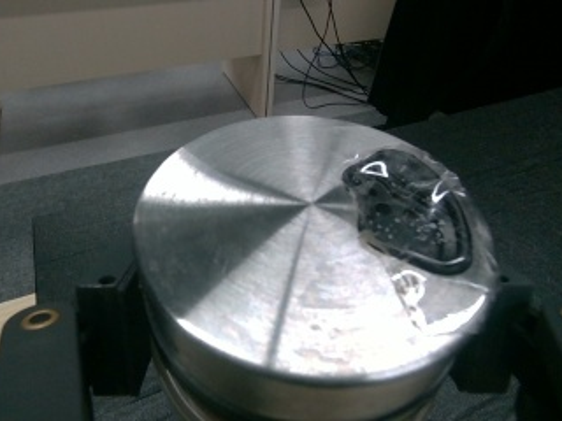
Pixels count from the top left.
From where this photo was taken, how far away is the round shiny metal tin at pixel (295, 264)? 0.2 feet.
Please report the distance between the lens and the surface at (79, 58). 4.5 feet.
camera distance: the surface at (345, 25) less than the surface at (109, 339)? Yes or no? No.
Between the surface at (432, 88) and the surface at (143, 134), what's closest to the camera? The surface at (432, 88).
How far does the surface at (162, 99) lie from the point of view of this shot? 7.3 feet.
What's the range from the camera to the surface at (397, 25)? 3.7 feet.
